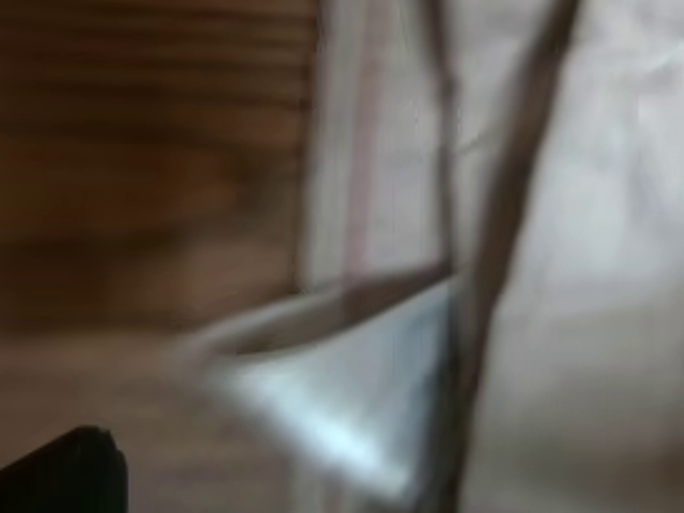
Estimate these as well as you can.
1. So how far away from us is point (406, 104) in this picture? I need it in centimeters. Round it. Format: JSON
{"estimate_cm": 12}
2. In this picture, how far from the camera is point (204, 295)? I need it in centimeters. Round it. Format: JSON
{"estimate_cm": 12}
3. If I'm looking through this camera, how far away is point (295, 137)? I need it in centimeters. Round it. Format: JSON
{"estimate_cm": 12}
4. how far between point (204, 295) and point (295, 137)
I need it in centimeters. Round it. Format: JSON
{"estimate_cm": 3}
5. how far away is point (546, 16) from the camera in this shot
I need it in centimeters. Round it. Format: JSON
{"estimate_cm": 11}
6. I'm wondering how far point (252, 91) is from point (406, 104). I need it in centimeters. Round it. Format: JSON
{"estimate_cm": 2}
